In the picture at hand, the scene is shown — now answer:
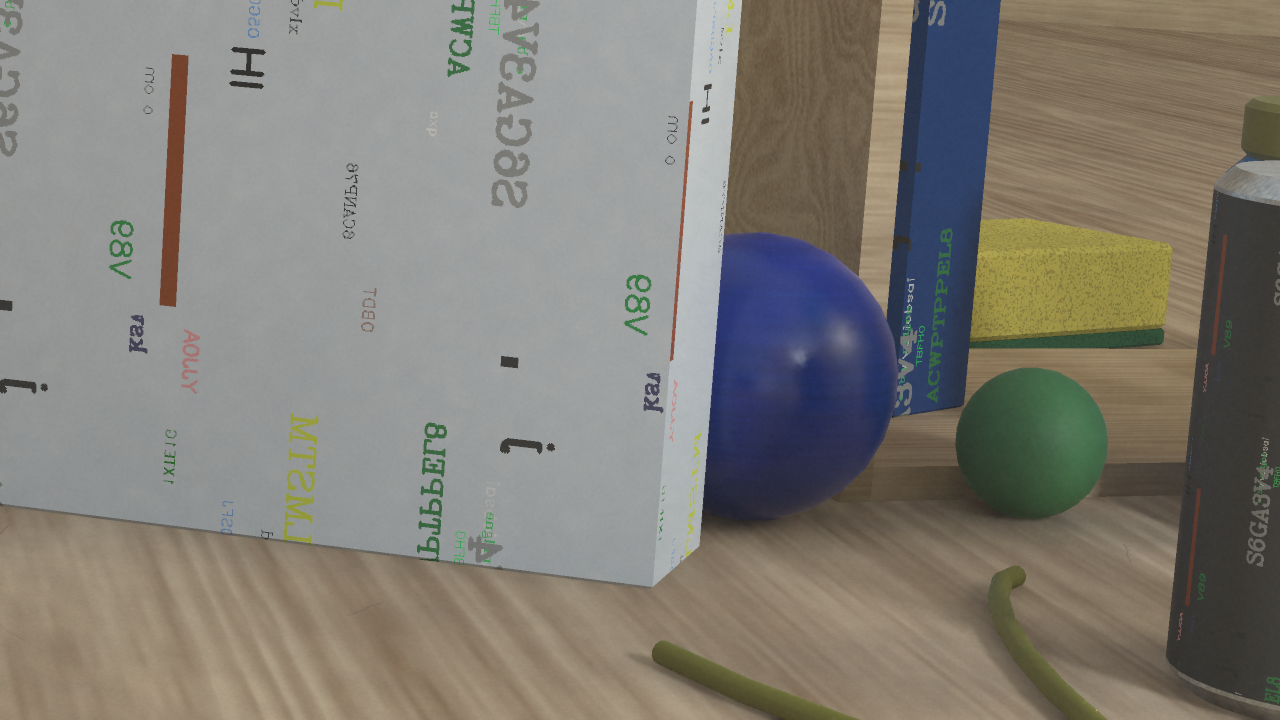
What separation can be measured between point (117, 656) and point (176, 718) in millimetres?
45

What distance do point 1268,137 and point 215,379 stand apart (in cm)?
27.5

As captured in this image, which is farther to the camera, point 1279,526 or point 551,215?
point 551,215

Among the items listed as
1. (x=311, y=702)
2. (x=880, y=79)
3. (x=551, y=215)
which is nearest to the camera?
(x=311, y=702)

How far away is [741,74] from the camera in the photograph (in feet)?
2.896

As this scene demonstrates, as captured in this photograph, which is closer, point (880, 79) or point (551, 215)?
point (551, 215)

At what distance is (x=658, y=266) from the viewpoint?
0.703 m

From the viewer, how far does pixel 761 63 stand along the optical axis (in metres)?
0.871

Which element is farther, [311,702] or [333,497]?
[333,497]

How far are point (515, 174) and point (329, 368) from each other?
0.210 feet

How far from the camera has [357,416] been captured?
72.5 centimetres

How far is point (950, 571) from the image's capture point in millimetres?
756

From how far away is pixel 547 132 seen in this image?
705mm

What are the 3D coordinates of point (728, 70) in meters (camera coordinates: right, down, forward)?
(0.021, -0.068, 0.733)

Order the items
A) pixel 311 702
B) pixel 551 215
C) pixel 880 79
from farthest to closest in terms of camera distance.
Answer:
pixel 880 79, pixel 551 215, pixel 311 702

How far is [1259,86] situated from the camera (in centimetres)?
290.0

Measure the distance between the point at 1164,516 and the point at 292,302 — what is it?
257 mm

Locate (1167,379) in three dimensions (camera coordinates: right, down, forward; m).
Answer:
(0.172, 0.006, 1.023)

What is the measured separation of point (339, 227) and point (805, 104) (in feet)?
0.575

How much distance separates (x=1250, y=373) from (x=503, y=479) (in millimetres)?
179

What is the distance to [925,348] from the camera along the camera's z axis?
91.7cm

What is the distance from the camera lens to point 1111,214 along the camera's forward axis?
1633 mm

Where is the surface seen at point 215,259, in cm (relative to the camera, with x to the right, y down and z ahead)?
(-9.9, -2.3, 72.8)
